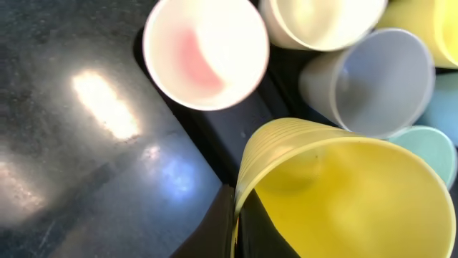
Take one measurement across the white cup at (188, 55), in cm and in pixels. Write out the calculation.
Real span ≈ 7.4 cm
Opposite edges: (144, 55), (268, 55)
Apparent span = 268 - 144 = 124 px
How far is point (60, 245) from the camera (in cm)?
24.6
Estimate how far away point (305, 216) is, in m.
0.14
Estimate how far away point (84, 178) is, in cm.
23.6
